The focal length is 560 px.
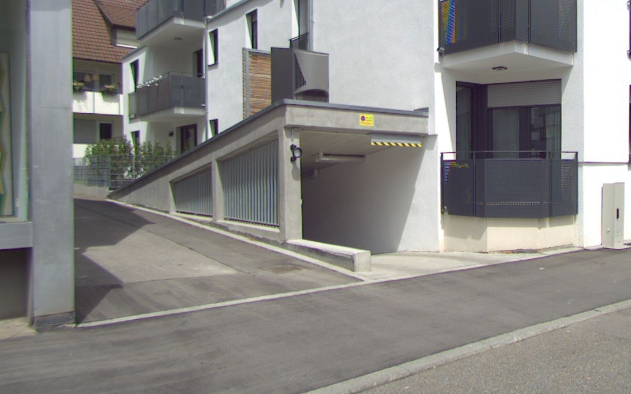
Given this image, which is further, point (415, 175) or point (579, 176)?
point (415, 175)

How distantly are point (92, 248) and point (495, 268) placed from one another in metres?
6.11

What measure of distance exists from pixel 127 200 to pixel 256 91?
21.4ft

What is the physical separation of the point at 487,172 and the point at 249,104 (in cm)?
573

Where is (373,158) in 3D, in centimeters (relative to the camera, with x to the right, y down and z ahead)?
(129, -82, 1232)

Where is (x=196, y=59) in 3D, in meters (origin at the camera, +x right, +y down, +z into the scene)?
(-4.74, -5.38, 23.25)

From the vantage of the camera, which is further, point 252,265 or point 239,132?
point 239,132

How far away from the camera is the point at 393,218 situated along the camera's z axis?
1180 centimetres

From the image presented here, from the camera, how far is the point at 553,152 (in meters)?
10.8

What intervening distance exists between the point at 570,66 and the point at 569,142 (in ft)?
4.67

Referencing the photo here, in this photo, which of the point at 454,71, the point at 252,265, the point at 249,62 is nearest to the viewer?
the point at 252,265

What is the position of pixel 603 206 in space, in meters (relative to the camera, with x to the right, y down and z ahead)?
(5.62, 0.18, 10.37)

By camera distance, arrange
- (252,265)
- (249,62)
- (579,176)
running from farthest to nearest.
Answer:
(249,62) → (579,176) → (252,265)

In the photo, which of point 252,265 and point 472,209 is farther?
point 472,209

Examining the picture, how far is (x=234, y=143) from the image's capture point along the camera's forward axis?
1089 centimetres

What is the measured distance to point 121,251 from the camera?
28.9 feet

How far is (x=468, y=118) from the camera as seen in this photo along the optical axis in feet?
39.8

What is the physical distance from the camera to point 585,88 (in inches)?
390

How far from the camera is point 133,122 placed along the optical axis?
2548cm

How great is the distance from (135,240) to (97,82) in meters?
27.0

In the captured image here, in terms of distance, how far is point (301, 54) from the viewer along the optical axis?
11.2m

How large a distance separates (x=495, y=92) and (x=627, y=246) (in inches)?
151

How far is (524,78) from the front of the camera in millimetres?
10617
